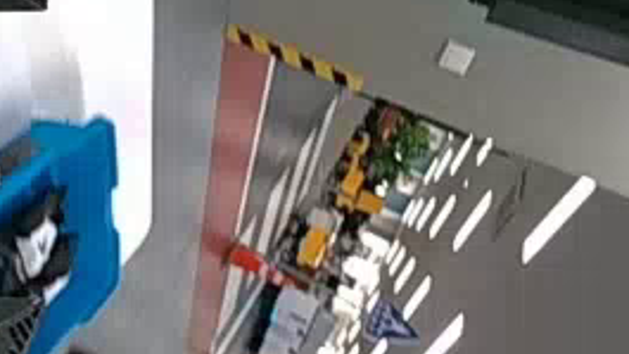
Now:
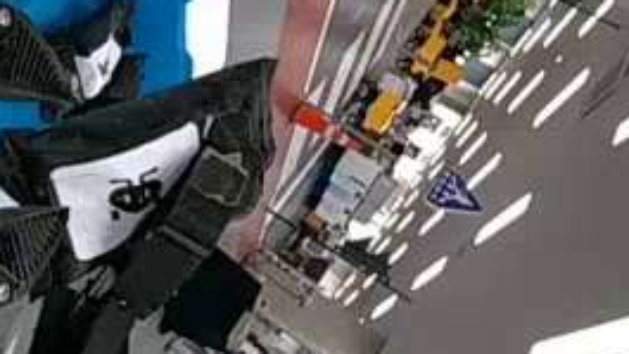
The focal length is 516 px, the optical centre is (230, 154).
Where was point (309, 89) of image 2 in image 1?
[240, 229]
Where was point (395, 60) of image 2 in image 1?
[320, 195]
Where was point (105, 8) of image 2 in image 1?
[41, 193]
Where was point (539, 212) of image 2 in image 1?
[473, 337]
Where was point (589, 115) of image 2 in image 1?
[499, 235]
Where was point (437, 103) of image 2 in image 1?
[366, 231]
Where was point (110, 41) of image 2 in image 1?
[46, 223]
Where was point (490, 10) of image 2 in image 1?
[399, 144]
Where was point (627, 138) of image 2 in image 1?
[535, 255]
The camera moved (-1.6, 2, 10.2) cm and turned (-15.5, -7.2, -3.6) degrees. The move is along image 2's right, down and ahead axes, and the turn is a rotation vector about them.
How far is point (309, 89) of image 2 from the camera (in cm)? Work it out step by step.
In image 1: (240, 229)
Lens distortion: small
Without the rotation = (240, 229) rotated by (15.5, 7.2, 3.6) degrees = (305, 91)
Parallax in x = 305 - 309 = -4 px, too small to triangulate
Estimated depth: about 520.6 cm
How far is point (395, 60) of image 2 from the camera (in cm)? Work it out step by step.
In image 1: (320, 195)
Lens distortion: small
Without the rotation = (320, 195) rotated by (15.5, 7.2, 3.6) degrees = (392, 61)
Parallax in x = 392 - 395 = -3 px, too small to triangulate
Estimated depth: about 935.4 cm
